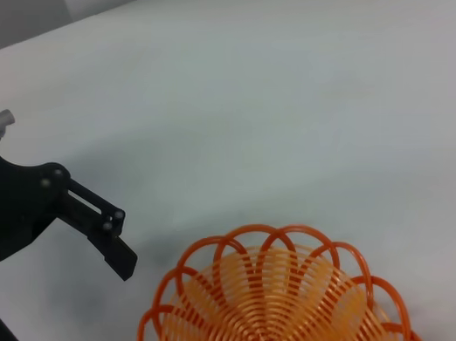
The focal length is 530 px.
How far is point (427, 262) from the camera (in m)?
0.304
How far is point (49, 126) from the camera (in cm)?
49.8
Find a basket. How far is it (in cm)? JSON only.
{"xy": [273, 301], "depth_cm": 29.2}
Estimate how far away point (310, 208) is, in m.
0.352
